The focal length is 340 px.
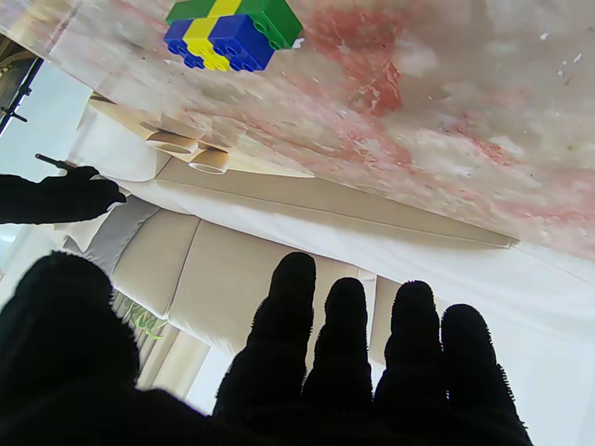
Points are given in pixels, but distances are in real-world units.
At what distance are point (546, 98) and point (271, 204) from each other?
49.7 cm

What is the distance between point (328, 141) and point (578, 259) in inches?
13.58

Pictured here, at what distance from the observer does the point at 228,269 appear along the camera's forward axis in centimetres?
67.9

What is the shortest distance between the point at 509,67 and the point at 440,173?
0.178 metres

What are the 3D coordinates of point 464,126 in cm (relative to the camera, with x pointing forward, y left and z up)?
(25.8, -13.1, 7.6)

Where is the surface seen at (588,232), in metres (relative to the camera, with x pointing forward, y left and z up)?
(0.325, -0.297, -0.010)

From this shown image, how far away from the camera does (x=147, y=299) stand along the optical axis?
2.441 feet

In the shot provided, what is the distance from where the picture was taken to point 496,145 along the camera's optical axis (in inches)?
10.35

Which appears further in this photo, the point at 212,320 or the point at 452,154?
the point at 212,320

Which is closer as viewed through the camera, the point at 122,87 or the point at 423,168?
the point at 423,168

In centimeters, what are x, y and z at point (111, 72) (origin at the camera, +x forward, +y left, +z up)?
(56.5, 29.9, 24.2)

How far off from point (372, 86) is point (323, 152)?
0.657 ft

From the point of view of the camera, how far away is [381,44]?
21.8 centimetres

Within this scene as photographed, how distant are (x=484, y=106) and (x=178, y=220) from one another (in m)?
0.689

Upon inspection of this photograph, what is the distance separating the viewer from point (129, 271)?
801mm

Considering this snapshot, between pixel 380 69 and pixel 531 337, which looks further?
pixel 531 337

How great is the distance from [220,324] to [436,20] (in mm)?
605

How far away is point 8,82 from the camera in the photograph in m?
1.334

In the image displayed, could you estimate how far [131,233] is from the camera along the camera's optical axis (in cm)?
84.7

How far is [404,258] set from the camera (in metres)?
0.501

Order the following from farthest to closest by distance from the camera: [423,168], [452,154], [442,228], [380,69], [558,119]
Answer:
[442,228]
[423,168]
[452,154]
[380,69]
[558,119]

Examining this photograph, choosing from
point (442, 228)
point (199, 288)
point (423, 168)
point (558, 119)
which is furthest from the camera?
point (199, 288)

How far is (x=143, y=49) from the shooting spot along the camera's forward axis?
405 millimetres
